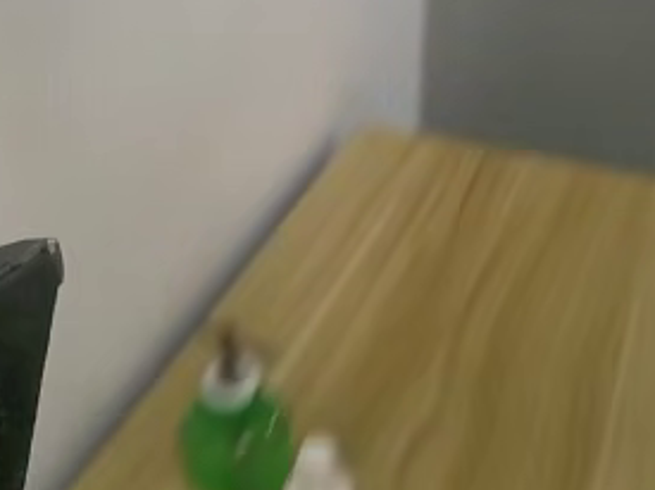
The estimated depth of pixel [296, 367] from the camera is 0.46 m.
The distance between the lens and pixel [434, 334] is 0.48 m.
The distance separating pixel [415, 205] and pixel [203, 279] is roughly 0.15 m.
